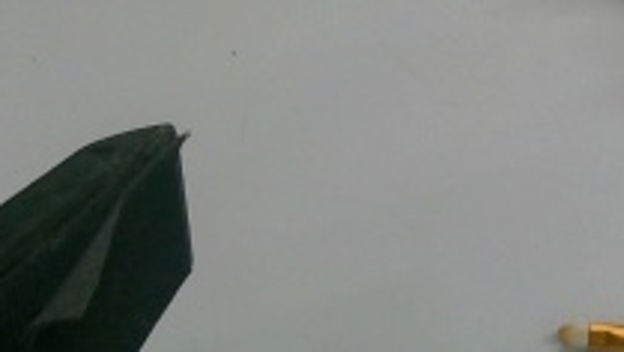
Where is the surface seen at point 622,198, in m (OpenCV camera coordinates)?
(0.106, 0.008, 0.209)

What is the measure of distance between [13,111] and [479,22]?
20.4 cm

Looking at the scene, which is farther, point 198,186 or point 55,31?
point 55,31

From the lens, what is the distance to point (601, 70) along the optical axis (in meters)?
0.26

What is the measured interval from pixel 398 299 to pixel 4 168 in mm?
156

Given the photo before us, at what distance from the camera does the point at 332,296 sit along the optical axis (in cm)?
20.0

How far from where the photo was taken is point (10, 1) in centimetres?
35.4

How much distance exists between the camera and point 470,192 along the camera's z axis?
0.22 m

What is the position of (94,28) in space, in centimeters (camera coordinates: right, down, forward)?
(-10.2, -7.1, 32.7)

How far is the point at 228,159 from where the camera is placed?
0.25 metres

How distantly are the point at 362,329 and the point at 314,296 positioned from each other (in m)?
0.02

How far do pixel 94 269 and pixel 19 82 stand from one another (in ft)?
0.83

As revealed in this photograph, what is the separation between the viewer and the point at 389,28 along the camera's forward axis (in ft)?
0.99

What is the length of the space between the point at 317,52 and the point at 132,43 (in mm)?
87

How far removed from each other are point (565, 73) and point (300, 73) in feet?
0.38

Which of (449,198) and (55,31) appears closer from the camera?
(449,198)

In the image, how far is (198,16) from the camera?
327mm

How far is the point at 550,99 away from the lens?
0.25 meters

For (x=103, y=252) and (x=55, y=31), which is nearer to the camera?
(x=103, y=252)

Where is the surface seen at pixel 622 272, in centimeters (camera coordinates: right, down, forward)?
(9.5, 3.0, 18.9)

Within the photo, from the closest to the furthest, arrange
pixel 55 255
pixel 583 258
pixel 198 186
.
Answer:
pixel 55 255, pixel 583 258, pixel 198 186

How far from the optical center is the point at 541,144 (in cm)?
23.3

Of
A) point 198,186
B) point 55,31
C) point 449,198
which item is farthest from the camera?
point 55,31
